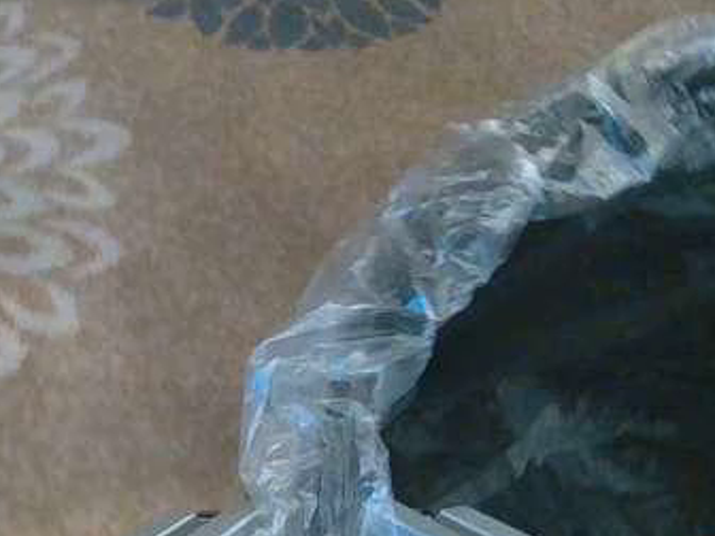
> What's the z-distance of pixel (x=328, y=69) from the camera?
About 67.4 centimeters
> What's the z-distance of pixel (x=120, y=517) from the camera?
About 45.8 centimeters
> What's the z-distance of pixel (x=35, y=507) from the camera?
About 45.0 centimeters
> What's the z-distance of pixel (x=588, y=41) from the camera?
About 74.9 centimeters
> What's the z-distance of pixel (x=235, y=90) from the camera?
About 64.3 centimeters
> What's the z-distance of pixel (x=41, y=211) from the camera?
About 55.3 centimeters
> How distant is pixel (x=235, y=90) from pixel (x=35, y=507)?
About 34.4 centimeters
